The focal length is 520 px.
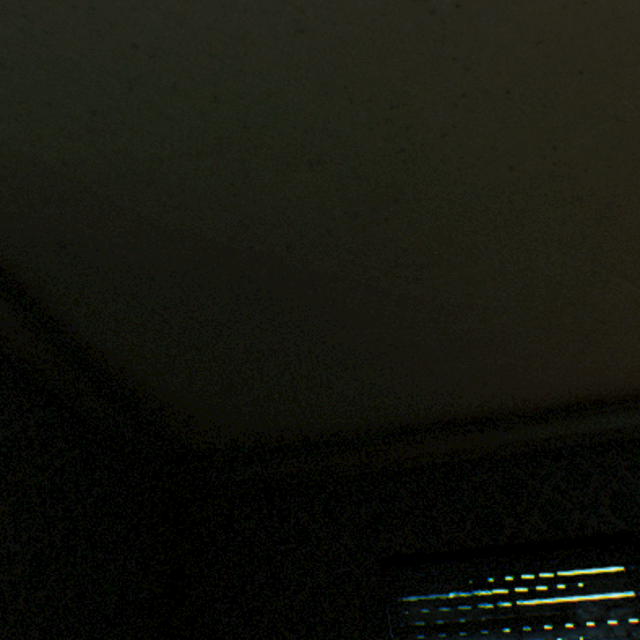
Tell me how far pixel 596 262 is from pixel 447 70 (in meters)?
1.54

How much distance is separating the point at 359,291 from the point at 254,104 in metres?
1.30

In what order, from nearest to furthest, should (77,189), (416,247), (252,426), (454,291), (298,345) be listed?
(77,189)
(416,247)
(454,291)
(298,345)
(252,426)

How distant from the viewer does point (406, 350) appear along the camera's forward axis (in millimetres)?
3482

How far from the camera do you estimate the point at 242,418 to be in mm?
4105

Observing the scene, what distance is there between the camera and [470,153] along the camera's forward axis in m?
2.25

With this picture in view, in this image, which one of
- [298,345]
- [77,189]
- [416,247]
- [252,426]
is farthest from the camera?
[252,426]

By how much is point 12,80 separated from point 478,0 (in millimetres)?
1722

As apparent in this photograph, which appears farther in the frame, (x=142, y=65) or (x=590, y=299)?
(x=590, y=299)

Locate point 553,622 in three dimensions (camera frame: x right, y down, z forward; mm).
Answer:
(1493, 1931, 3745)

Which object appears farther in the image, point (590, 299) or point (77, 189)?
point (590, 299)

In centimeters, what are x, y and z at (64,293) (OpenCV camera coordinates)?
(-142, -16, 278)

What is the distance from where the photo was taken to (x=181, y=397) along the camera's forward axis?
3785 millimetres

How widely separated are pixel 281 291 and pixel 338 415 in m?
1.57

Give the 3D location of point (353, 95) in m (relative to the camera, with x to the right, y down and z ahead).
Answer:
(0.13, -0.89, 1.97)

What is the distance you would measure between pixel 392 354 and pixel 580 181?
1572 millimetres

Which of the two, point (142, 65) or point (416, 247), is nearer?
point (142, 65)

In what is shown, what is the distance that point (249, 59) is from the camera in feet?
5.95

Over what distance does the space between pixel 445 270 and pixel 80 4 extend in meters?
2.11

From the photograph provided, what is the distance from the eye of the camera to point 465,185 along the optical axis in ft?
7.86

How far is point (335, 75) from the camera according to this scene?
1896 mm

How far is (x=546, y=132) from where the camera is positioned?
219 cm

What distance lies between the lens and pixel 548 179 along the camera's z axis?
7.89ft
